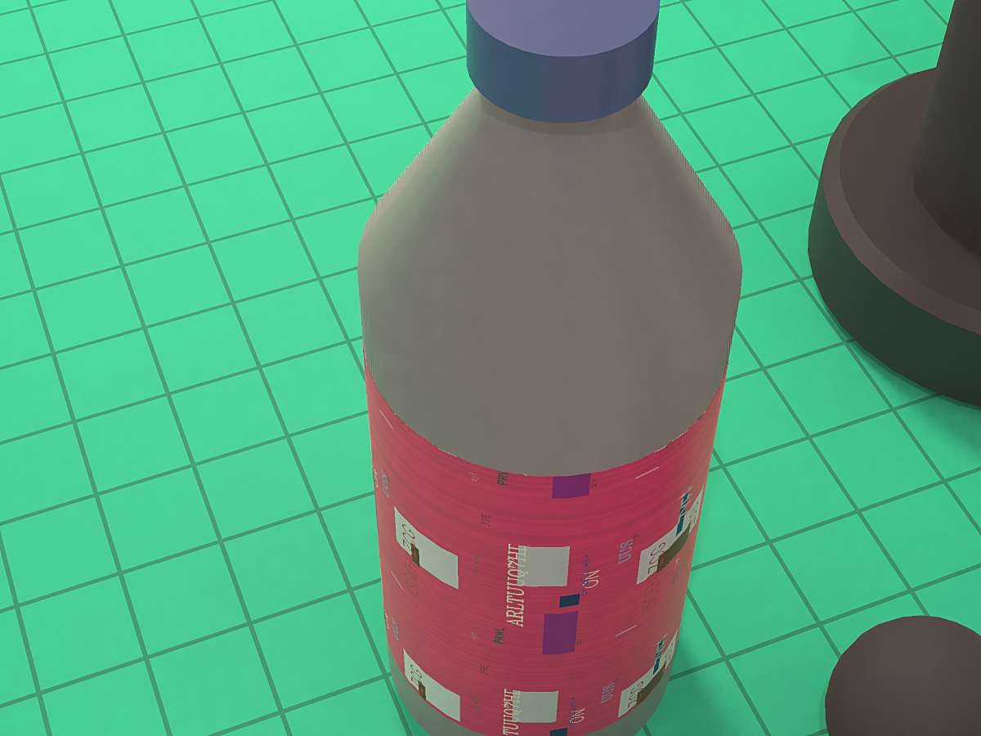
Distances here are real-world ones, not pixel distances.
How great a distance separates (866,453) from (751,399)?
0.034 meters

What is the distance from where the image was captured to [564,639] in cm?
33.3

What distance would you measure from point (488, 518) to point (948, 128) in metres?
0.194

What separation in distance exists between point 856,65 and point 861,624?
21.6 cm

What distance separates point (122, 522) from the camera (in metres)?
0.422

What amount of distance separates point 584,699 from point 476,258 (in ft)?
0.412

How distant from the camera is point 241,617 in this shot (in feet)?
1.325

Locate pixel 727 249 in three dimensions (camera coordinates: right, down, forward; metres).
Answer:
(0.042, -0.021, 0.291)

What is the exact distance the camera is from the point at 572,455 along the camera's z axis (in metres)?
0.285

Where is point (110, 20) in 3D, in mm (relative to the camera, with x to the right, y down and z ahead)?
(-128, -118, 554)

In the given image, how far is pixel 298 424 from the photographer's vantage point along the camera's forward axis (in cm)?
44.3

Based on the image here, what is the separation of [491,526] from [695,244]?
0.217ft

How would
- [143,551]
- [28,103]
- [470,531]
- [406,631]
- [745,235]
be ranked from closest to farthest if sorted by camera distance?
[470,531]
[406,631]
[143,551]
[745,235]
[28,103]

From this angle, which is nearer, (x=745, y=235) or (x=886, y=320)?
(x=886, y=320)

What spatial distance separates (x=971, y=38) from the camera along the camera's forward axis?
0.406 metres

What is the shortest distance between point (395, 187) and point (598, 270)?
4.6 cm

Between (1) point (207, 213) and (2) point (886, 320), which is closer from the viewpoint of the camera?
(2) point (886, 320)

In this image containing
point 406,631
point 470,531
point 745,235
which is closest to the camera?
point 470,531

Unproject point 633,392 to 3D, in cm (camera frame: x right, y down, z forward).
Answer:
(2.4, 0.4, 27.7)

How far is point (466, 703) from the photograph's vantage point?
36.0 centimetres

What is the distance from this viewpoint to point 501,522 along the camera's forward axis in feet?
0.991

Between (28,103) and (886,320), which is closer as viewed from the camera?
(886,320)

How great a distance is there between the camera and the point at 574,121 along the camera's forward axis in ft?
0.829
